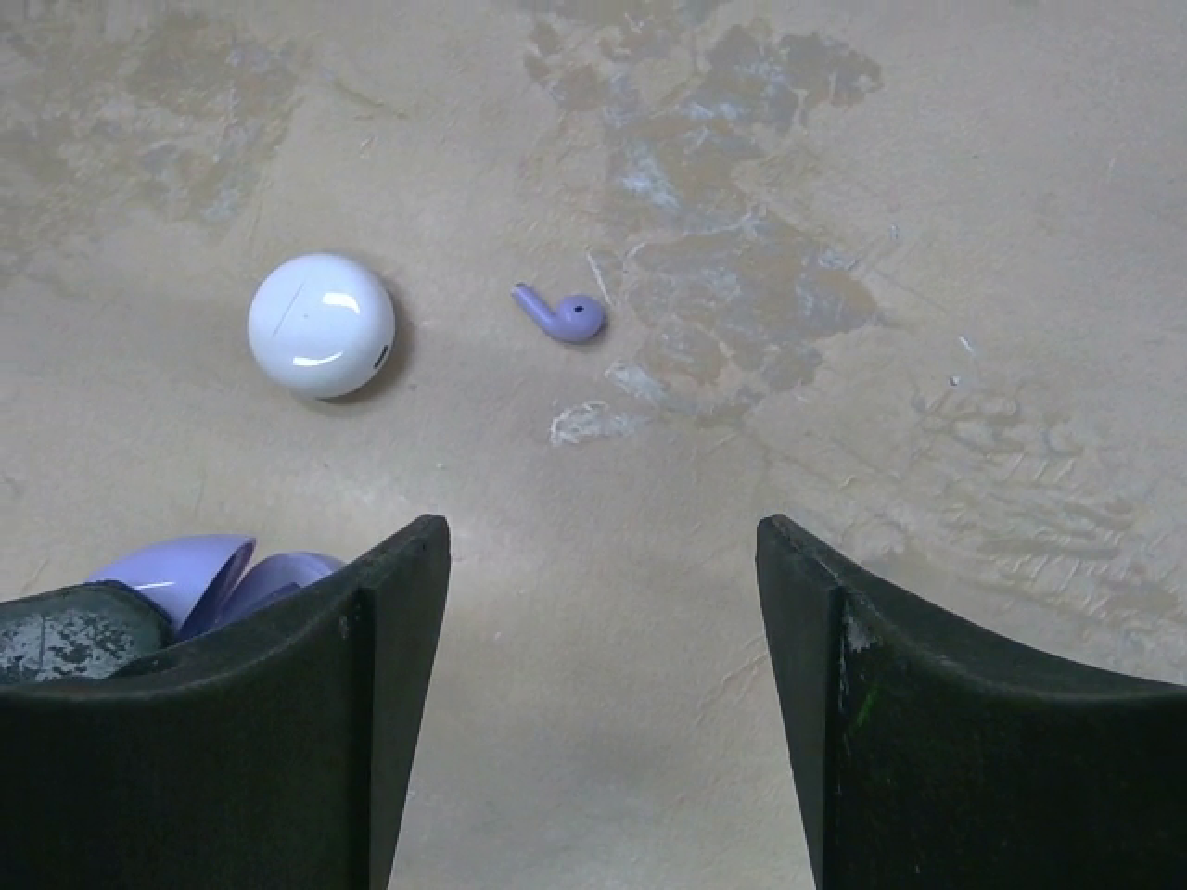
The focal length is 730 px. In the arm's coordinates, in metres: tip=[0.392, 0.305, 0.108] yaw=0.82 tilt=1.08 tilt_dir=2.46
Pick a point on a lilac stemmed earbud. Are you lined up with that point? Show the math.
Lilac stemmed earbud: pixel (579, 316)
Going straight down, the gripper lands at: (639, 553)
Offset right in the image ≈ -0.018 m
Offset up in the image ≈ 0.076 m
Image right, in the arm's axes = (cos(yaw), sin(yaw)) = (cos(0.82), sin(0.82)) = (0.682, 0.731)
Image up, in the arm's axes = (-sin(yaw), cos(yaw)) = (-0.731, 0.682)
Move = offset right · image right + offset up · image up = -0.018 · (0.682, 0.731) + 0.076 · (-0.731, 0.682) = (-0.068, 0.039) m
Target = tip + move = (0.392, 0.305) + (-0.068, 0.039) = (0.324, 0.344) m
Distance to move = √((-0.068)² + 0.039²) = 0.078 m
Lined up (within 0.02 m)? 0.078 ≥ 0.02, so no
